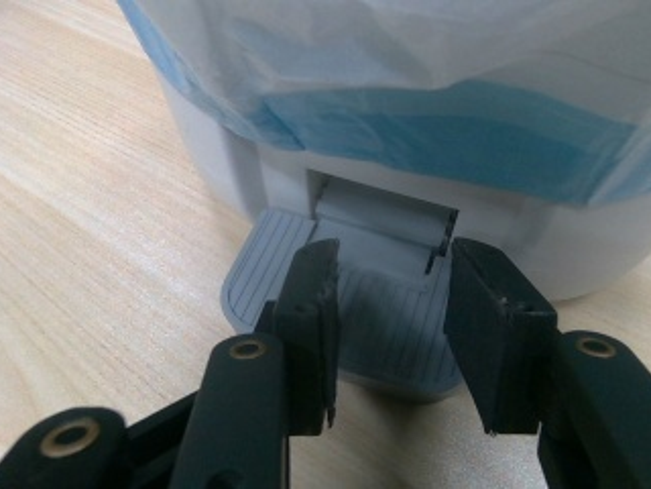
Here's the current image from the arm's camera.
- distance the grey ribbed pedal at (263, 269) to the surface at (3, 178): 12.1 centimeters
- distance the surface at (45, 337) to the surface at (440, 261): 10.8 centimeters
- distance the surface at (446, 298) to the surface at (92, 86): 18.3 centimeters
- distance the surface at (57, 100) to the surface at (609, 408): 21.9 centimeters
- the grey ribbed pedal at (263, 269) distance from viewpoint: 10.4 centimeters
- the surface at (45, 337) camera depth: 12.5 centimeters
